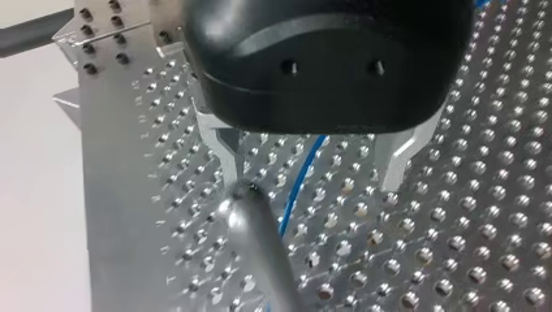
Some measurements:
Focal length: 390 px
(1) Checking: how far is the point at <210, 258> from my camera right now? Answer in a sentence.
Solution: The camera sees the point at <210, 258> at a depth of 24.1 cm.
(2) How far away does the point at <268, 163> sit from the point where this was shot? Answer in a sentence.
Solution: The point at <268, 163> appears at a camera distance of 27.4 cm.
(3) What's the distance from my viewpoint to the point at <159, 194>? Answer in a sentence.
Solution: The estimated depth of the point at <159, 194> from the camera is 27.1 cm.
(4) How far into the scene is the point at <422, 174>, counting from the camera? Answer in a sentence.
Solution: The distance between the lens and the point at <422, 174> is 25.4 cm.
(5) Which one is closer to the lens, the point at <457, 86> or the point at <478, 207>, in this image? Answer in a sentence.
Solution: For the point at <457, 86> versus the point at <478, 207>, closer to the camera is the point at <478, 207>.
(6) How far would I have to move to get from the point at <210, 258> to the point at <422, 174> in a straight line? Answer in a sentence.
Solution: The distance from the point at <210, 258> to the point at <422, 174> is 14.4 cm.
(7) the depth at the point at <341, 298>? Answer in a sentence.
Solution: The estimated depth of the point at <341, 298> from the camera is 21.8 cm.
(8) what is distance between the point at <159, 194> and the point at <268, 163>
Answer in a sentence.
Solution: The distance separating the point at <159, 194> and the point at <268, 163> is roughly 7.8 cm.
